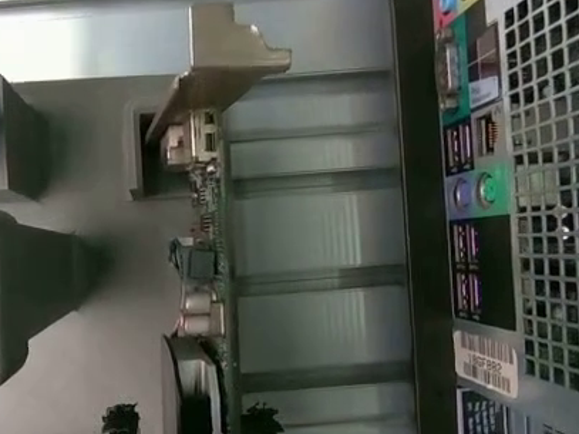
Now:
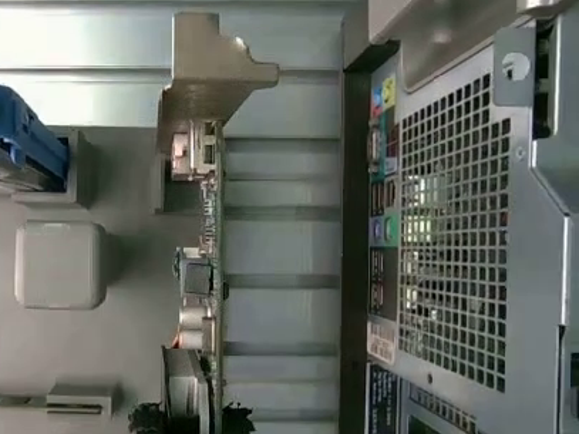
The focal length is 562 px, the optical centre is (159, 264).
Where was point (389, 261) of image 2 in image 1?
[490, 237]
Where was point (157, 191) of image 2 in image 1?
[131, 165]
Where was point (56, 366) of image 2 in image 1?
[10, 428]
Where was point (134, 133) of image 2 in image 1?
[96, 86]
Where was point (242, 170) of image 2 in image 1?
[250, 126]
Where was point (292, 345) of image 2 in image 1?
[343, 369]
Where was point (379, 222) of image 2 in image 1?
[465, 182]
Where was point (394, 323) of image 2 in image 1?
[512, 333]
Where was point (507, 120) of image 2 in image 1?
out of view
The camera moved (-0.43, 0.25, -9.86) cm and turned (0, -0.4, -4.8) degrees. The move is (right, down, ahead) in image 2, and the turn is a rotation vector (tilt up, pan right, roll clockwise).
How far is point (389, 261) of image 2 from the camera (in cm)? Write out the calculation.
Match in image 1: (490, 237)
Lens distortion: small
With the camera's turn undone = (490, 237) rotated by (0, 0.4, 4.8) degrees = (496, 265)
Shift in x = 496 − 389 = 107 px
Pixels from centre = 496 − 159 = 337 px
Depth = (focal length × move right − pixels from centre × move ahead) / shift = (562 × (-0.43) − 337 × (-9.86)) / 107 = (-241.66 − (-3322.82)) / 107 = 3081.16 / 107 = 28.8 cm
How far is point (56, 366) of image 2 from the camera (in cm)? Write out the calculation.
Match in image 1: (10, 428)
Lens distortion: small
With the camera's turn undone = (10, 428) rotated by (0, 0.4, 4.8) degrees = (1, 415)
Shift in x = 1 − 56 = -55 px
Pixels from centre = 1 − 159 = -158 px
Depth = (focal length × move right − pixels from centre × move ahead) / shift = (562 × (-0.43) − (-158) × (-9.86)) / (-55) = (-241.66 − 1557.88) / (-55) = -1799.54 / (-55) = 32.7 cm
